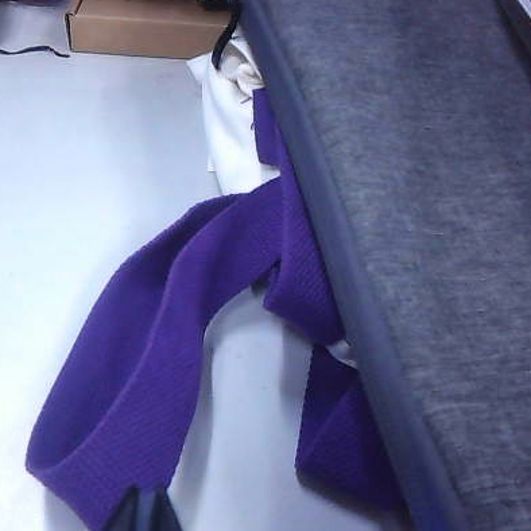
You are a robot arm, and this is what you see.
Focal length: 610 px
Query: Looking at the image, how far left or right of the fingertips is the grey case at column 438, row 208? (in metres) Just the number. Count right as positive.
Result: +0.086
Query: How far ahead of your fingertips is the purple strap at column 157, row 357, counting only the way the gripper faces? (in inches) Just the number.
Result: 3.9
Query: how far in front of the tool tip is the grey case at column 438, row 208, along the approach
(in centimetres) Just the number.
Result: 12.6
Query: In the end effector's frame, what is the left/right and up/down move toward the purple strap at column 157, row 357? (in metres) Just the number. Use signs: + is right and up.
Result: -0.009, -0.058
